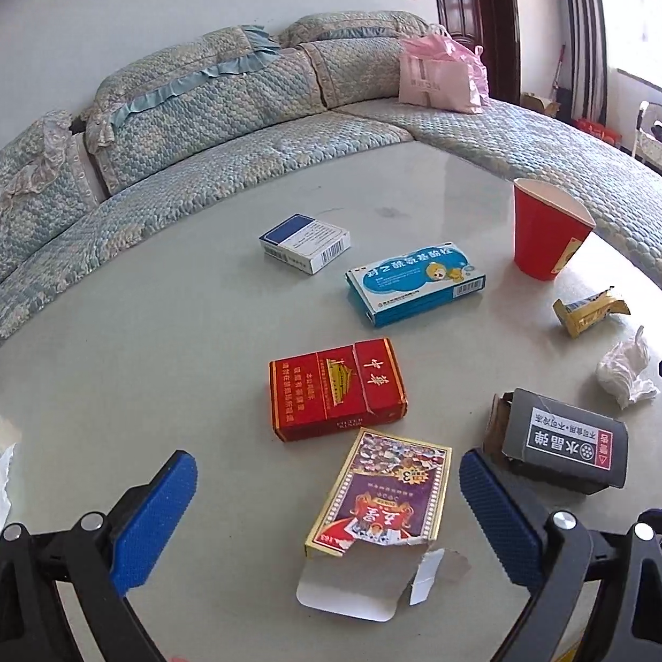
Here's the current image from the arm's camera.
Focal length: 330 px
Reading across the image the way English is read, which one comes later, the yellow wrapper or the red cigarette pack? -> the yellow wrapper
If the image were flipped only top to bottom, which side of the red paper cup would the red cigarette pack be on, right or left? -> left
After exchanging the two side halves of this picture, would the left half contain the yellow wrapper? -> yes
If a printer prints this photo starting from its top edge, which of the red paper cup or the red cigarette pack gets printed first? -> the red paper cup
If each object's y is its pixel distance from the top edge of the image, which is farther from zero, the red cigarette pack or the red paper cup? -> the red cigarette pack
